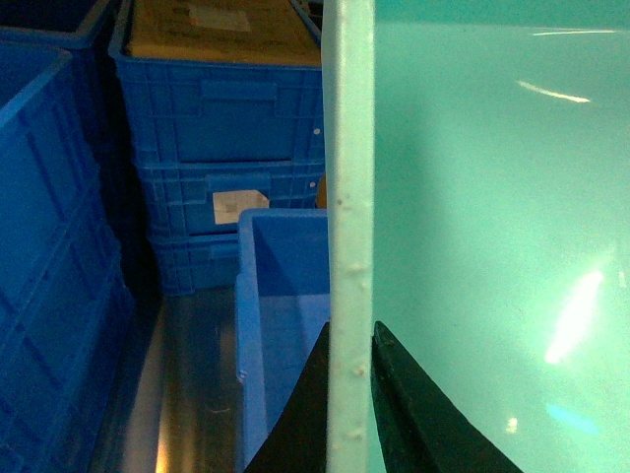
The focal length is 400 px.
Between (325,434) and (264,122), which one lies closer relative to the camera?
(325,434)

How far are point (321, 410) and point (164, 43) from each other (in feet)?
1.97

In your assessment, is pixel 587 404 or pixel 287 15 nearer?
pixel 587 404

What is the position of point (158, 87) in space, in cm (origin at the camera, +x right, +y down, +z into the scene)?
(-20.9, -20.2, 51.1)

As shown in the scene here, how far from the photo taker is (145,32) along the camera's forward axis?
563mm

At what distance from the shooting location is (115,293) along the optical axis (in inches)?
24.51

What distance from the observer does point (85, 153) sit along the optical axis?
496 mm

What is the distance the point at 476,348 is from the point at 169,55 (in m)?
0.53

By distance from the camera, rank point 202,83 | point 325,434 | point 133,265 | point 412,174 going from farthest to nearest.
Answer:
point 133,265 → point 202,83 → point 412,174 → point 325,434

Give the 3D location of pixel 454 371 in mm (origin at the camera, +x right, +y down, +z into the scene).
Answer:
(46, 45, 141)

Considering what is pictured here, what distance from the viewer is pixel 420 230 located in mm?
142

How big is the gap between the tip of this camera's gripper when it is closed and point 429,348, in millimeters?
51

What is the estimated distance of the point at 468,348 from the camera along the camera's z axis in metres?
0.14

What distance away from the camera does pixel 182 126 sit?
1.806ft

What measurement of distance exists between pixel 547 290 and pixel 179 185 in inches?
21.57

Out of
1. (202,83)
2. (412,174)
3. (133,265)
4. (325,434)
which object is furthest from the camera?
(133,265)

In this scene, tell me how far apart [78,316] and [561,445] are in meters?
0.53

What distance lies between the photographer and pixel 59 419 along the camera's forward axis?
470mm

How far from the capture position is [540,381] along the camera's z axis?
149 millimetres

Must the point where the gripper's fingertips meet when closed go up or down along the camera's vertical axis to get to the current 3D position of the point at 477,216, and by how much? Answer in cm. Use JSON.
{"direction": "up", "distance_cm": 3.3}

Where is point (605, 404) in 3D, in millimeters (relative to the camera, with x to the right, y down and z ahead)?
(107, 61, 152)

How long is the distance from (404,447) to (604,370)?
0.12 m

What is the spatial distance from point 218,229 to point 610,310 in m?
0.60

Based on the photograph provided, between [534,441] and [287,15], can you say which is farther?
[287,15]

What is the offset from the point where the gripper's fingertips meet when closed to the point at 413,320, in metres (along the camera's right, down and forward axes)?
(0.023, 0.004, 0.039)

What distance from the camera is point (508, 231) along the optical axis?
15.2cm

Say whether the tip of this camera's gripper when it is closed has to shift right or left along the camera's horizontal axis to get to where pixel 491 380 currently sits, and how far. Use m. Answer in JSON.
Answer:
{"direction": "right", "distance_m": 0.052}
